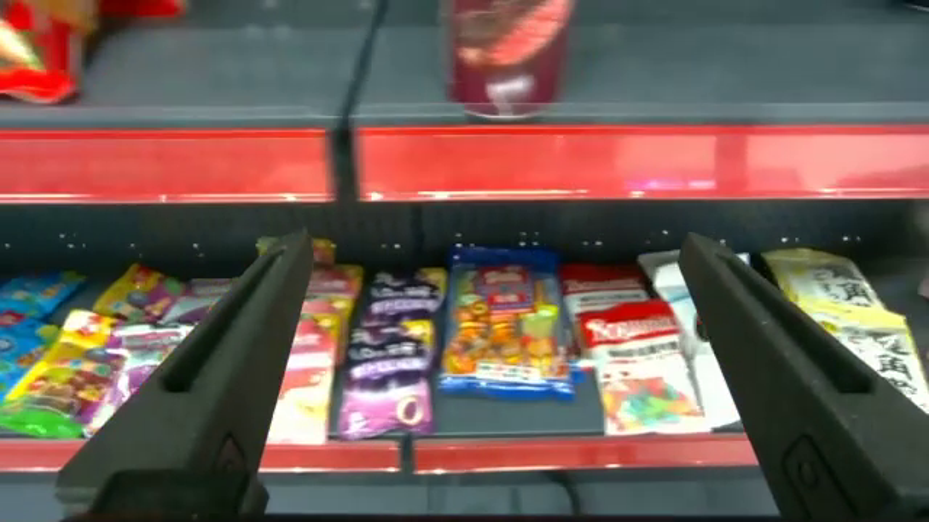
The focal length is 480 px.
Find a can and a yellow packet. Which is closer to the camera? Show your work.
Can: at (504, 34), depth ≈ 23.4 cm
Yellow packet: at (817, 276), depth ≈ 71.9 cm
Depths: 23.4 < 71.9
Closer to the camera: can
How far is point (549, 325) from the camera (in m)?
0.636
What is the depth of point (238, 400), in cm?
8.2
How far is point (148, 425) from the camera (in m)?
0.070
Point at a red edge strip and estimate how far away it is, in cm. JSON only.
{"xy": [221, 166], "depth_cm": 30.7}
